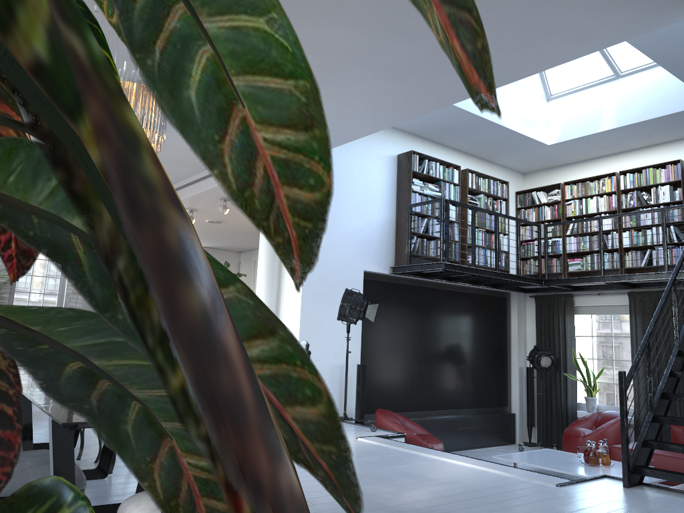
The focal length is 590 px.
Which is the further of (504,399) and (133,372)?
(504,399)

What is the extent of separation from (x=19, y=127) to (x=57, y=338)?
319 millimetres

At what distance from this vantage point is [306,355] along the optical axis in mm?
545

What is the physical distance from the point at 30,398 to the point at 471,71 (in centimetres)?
226

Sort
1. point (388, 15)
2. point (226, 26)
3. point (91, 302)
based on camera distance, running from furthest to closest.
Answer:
1. point (388, 15)
2. point (226, 26)
3. point (91, 302)

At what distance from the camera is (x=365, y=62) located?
16.6ft

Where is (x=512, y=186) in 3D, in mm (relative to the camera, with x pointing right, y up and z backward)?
(2925, 801, -10142)

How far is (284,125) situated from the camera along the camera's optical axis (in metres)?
0.86

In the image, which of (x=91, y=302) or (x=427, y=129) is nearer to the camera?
(x=91, y=302)

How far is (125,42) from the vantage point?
872mm

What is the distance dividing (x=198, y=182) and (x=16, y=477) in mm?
6827

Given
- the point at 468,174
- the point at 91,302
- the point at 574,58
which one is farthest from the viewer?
the point at 468,174

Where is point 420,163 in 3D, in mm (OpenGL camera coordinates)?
(1118, 980, -8432)

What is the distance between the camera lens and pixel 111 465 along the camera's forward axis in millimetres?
4038

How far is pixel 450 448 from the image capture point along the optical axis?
8507 mm

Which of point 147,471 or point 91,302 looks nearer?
point 91,302

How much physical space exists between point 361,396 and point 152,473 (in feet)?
21.1

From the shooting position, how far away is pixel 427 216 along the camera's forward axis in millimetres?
8349

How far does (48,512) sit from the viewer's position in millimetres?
537

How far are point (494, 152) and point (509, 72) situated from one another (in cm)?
434

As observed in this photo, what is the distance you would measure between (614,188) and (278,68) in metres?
9.01

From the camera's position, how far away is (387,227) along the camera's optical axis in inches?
322

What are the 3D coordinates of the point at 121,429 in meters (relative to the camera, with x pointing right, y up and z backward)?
(-0.39, -0.35, -1.05)
